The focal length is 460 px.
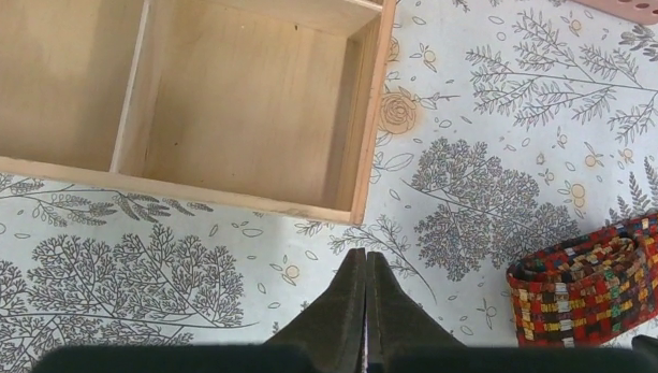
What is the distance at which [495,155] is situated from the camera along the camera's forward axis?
0.295 m

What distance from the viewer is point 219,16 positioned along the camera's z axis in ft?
0.874

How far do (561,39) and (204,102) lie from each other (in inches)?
9.53

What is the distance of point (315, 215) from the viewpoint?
8.80 inches

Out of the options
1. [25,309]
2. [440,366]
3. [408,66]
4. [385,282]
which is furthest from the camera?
[408,66]

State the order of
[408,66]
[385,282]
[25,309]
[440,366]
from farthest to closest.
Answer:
[408,66] → [25,309] → [385,282] → [440,366]

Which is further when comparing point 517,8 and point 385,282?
point 517,8

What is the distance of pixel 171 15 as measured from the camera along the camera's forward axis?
0.850 feet

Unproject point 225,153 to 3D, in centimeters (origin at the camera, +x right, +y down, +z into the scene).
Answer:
(-5.6, -1.8, 26.2)

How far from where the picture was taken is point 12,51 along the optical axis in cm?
24.8

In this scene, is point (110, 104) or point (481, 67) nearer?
point (110, 104)

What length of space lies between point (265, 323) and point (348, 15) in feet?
0.574

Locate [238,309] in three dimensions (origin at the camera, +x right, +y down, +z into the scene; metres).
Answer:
(-0.050, 0.068, 0.261)

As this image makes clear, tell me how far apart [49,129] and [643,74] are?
384 mm

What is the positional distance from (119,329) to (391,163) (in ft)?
0.575

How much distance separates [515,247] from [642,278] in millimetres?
75

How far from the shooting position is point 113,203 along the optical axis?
0.254 m

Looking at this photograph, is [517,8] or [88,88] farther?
[517,8]

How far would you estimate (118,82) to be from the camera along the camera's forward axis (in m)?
0.256

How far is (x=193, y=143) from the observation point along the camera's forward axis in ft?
0.853

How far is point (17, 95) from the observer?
0.247 metres

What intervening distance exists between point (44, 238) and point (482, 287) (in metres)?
0.249

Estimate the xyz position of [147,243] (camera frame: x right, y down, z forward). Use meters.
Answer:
(-0.096, 0.031, 0.256)
